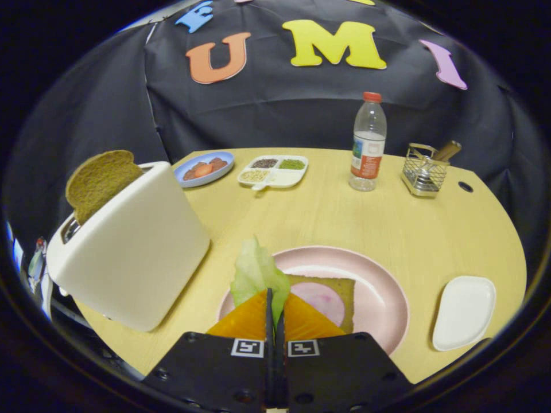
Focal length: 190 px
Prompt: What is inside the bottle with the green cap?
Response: The bottle's cap is red, not green.

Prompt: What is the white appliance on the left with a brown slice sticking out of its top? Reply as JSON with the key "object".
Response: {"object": "toaster"}

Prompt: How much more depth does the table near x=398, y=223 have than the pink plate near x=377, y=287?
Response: about 0.100 metres

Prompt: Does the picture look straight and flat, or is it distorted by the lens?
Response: It has a wide fisheye distortion, with curved edges and dark corners.

